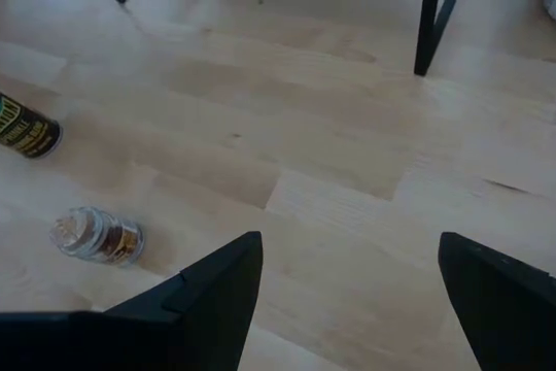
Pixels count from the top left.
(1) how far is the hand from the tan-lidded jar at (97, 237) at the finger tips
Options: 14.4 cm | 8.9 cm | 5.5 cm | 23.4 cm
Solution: 23.4 cm
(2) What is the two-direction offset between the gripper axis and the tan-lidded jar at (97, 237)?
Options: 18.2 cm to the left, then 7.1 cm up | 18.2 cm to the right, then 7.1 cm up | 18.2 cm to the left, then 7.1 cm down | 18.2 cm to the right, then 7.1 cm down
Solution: 18.2 cm to the left, then 7.1 cm down
